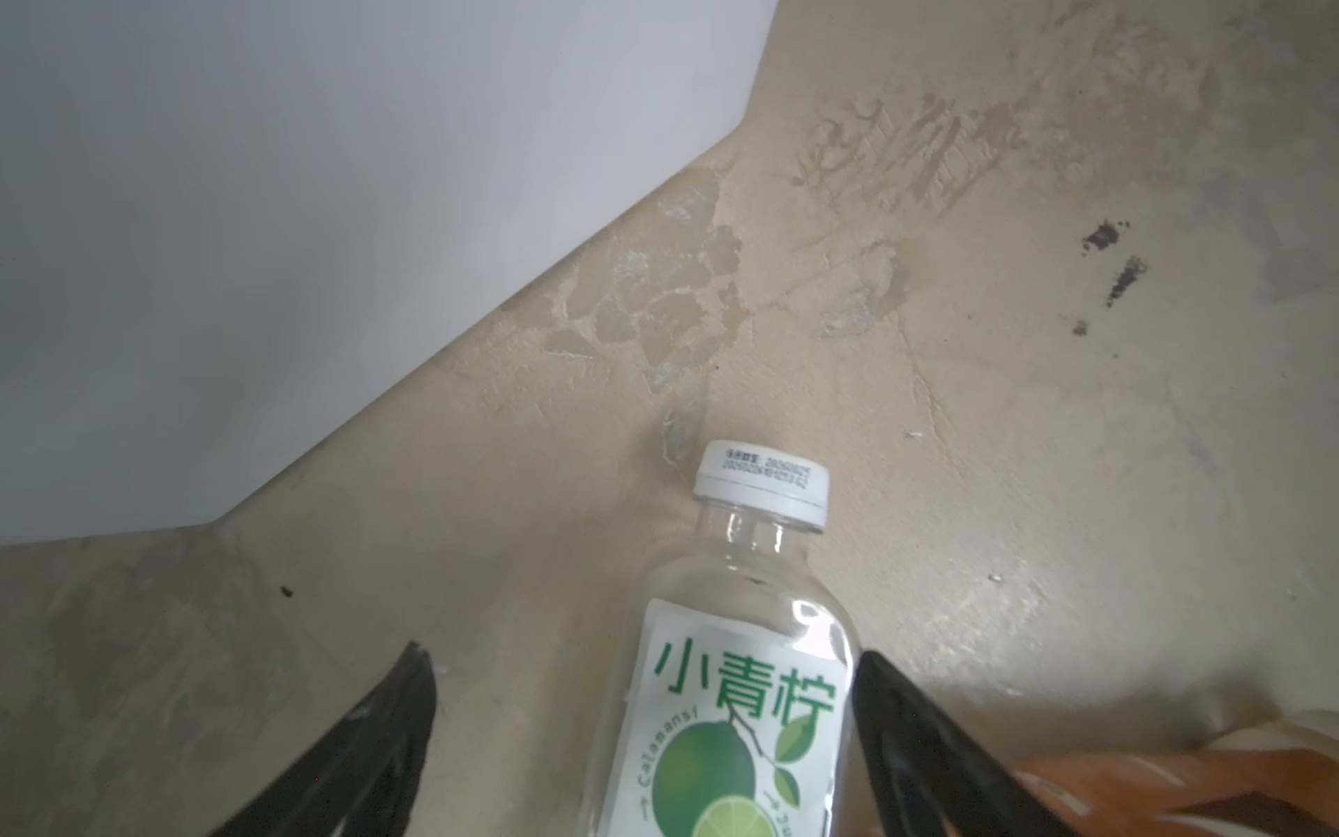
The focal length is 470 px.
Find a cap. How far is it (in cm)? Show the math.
Location: (760, 478)
Edge pixels: (701, 464), (827, 498)
Span in the image = sqrt((827 - 701)^2 + (498 - 464)^2) = 131 px
Real span ≈ 3.7 cm
Depth = focal length * real span / span in the image = 470 * 3.7 / 131 = 13.3 cm
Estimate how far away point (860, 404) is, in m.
0.176
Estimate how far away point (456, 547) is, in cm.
17.0
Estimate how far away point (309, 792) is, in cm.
6.2
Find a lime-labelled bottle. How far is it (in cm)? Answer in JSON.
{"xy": [722, 730], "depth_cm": 12.1}
